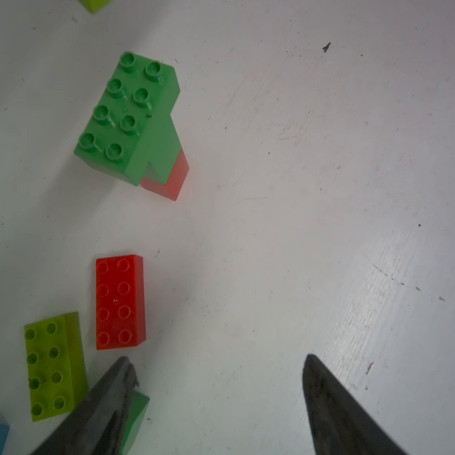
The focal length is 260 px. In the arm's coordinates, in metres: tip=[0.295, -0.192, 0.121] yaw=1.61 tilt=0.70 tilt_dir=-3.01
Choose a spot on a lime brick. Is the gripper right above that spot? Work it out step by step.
Lime brick: pixel (55, 357)
Where the gripper would land: (231, 324)
Gap right in the image ≈ -0.128 m
Gap up in the image ≈ -0.018 m
Image right, in the arm's axes = (cos(yaw), sin(yaw)) = (cos(1.61), sin(1.61)) = (-0.039, 0.999)
Image up, in the arm's axes = (-sin(yaw), cos(yaw)) = (-0.999, -0.039)
Move = gap right × image right + gap up × image up = -0.128 × (-0.039, 0.999) + (-0.018) × (-0.999, -0.039) = (0.023, -0.127) m
Goal = tip + move = (0.295, -0.192) + (0.023, -0.127) = (0.318, -0.319) m
Distance to move = √(0.023² + (-0.127)²) = 0.129 m
Lined up (within 0.02 m)? 0.129 ≥ 0.02, so no
